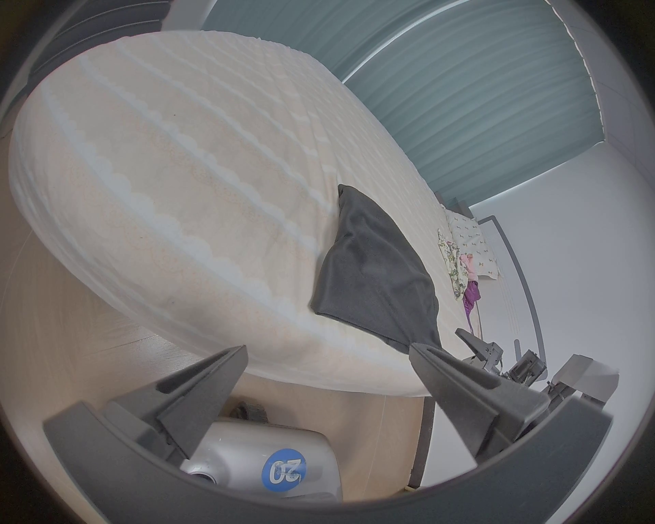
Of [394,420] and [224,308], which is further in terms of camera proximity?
[394,420]

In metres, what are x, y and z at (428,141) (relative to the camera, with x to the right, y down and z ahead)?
(0.916, -1.094, 1.265)

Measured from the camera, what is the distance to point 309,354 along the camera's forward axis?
167 mm

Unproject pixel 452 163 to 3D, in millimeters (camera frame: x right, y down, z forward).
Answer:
(1223, -962, 1350)

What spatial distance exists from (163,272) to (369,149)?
592 mm

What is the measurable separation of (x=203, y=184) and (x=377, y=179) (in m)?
0.409

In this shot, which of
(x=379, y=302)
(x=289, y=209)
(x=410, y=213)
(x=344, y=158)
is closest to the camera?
(x=289, y=209)

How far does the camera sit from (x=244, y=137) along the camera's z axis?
0.575ft

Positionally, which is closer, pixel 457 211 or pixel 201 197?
pixel 201 197

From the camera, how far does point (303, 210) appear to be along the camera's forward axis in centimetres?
20.3

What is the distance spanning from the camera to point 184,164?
0.391 feet

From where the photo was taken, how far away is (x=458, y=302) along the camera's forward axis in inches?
27.56

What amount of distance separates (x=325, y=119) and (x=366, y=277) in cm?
39.5

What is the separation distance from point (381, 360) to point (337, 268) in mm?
146

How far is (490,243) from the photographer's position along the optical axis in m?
1.232

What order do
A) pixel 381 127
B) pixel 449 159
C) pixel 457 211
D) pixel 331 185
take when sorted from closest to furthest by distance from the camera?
pixel 331 185 → pixel 381 127 → pixel 449 159 → pixel 457 211

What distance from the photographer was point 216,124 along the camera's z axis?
151 mm

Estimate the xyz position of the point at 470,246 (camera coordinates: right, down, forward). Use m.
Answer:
(1.122, -0.124, 1.149)

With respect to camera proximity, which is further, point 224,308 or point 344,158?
point 344,158

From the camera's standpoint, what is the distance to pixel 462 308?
73.5 cm

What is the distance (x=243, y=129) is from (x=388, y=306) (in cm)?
30.1

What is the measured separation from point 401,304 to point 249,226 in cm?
22.7

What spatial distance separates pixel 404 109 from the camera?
111.8cm
